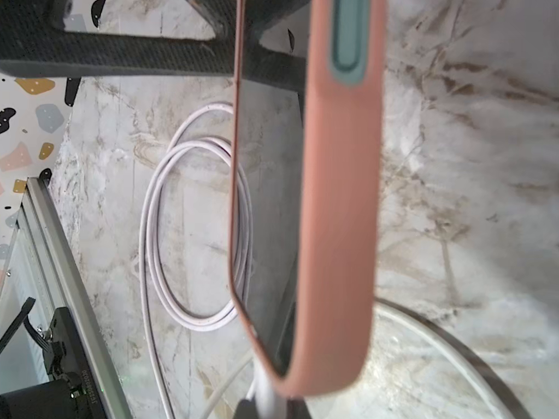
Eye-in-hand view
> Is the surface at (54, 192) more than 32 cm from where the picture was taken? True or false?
true
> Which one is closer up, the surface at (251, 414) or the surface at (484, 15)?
the surface at (251, 414)
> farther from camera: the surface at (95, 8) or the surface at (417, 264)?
the surface at (95, 8)
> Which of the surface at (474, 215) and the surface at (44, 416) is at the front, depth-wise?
the surface at (474, 215)
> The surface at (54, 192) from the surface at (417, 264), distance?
approx. 45 cm
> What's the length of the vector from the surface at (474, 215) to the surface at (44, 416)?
approx. 36 cm
